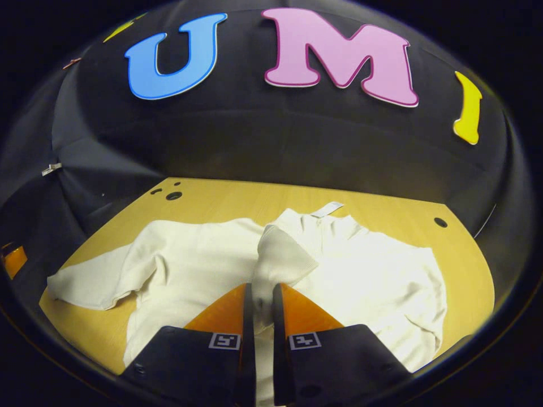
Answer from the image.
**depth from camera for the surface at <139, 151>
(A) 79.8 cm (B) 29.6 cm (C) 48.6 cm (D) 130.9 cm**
(C)

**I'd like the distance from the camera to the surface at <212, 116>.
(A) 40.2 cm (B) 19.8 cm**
(A)

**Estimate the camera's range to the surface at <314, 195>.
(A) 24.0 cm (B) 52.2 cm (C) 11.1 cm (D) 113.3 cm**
(B)

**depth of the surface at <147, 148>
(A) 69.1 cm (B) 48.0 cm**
(B)

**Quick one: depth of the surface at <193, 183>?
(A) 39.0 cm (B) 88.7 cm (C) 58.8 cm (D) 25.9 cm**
(C)

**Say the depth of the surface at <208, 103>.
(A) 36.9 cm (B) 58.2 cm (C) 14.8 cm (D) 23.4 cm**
(A)

